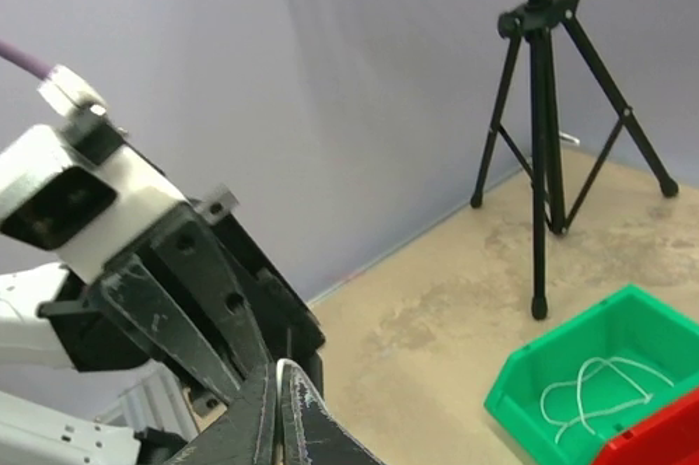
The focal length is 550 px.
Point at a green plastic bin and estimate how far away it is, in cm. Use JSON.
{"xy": [631, 325], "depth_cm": 54.1}
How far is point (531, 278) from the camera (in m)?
0.697
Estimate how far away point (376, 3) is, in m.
0.709
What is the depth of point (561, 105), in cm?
88.1
